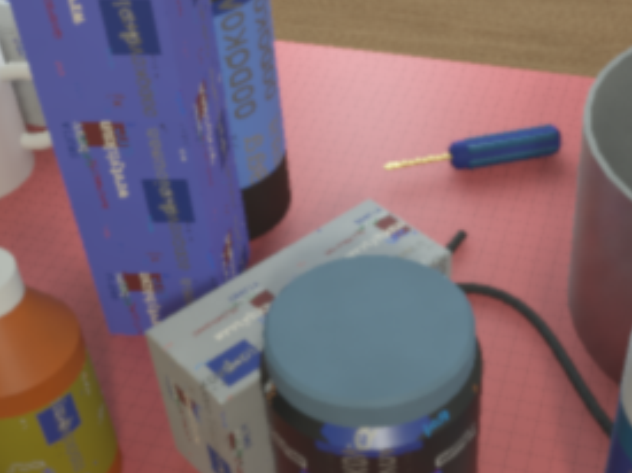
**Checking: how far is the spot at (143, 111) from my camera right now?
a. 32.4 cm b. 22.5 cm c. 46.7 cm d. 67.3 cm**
c.

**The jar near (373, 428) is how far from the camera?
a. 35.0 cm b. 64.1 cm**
a.

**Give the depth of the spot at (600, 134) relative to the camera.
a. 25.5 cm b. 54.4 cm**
b.

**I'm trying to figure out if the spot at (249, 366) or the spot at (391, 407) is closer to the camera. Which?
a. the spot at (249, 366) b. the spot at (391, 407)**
b.

